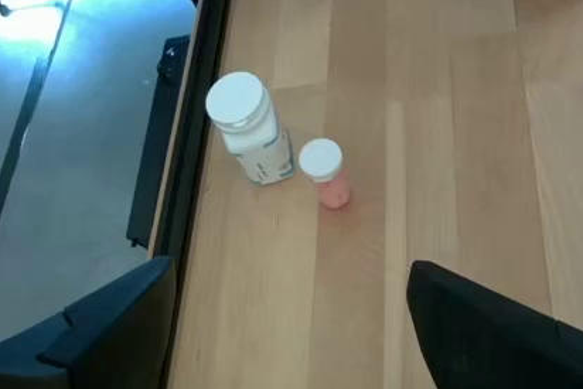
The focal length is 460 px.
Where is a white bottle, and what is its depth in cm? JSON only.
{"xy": [239, 103], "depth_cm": 29.0}
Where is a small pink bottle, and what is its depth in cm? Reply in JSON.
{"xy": [321, 153], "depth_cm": 28.2}
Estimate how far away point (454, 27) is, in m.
0.356
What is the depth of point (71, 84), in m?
1.767
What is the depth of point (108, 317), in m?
0.074
